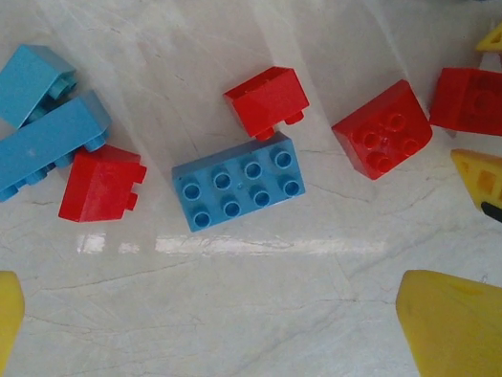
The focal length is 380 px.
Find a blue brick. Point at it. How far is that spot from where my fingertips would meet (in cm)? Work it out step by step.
Where the fingertips would meet: pixel (210, 290), depth ≈ 9.3 cm
Blue brick: pixel (255, 175), depth ≈ 18.8 cm
Forward = object depth − fingertip depth = 18.8 − 9.3 = 9.5 cm
Right of the fingertips ≈ 2.4 cm
Down from the fingertips ≈ -2.2 cm
Distance = √(forward² + right² + down²) = √(9.5² + 2.4² + (-2.2)²) = 10.0 cm
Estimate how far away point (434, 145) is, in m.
0.219
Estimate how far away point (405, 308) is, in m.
0.090
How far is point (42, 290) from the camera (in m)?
0.215
